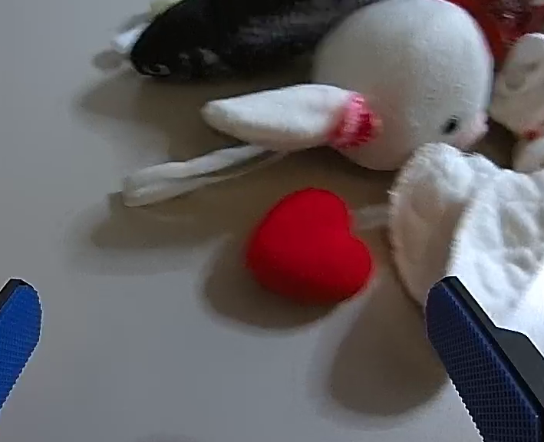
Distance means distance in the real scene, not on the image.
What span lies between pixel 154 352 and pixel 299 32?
0.159 metres

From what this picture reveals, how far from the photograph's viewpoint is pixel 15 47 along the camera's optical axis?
10.27 inches

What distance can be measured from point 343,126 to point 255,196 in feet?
0.191

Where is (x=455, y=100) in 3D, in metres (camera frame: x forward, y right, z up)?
(0.189, 0.080, 0.050)

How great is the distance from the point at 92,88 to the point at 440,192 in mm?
192

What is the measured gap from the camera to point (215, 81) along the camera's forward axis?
0.259 meters

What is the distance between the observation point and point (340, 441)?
16.4 centimetres

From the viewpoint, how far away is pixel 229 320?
0.609 ft

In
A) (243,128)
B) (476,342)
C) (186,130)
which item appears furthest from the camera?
(186,130)

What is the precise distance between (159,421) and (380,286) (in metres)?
0.107

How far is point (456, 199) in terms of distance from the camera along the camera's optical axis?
19.0cm

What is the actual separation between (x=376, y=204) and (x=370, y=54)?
0.243 feet

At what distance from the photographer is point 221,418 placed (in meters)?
0.164

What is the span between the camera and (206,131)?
0.238m

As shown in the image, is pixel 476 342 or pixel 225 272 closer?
pixel 476 342

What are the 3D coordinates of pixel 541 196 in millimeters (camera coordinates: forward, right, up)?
(187, 120, 8)

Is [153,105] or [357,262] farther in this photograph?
[153,105]

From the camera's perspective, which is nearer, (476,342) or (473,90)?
(476,342)

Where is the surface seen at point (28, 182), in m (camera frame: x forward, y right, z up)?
(0.207, -0.117, 0.016)

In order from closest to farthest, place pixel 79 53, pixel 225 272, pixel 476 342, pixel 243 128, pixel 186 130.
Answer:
pixel 476 342 < pixel 243 128 < pixel 225 272 < pixel 186 130 < pixel 79 53

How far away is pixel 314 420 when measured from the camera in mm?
168

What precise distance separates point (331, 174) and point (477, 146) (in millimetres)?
94

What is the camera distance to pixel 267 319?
0.188m
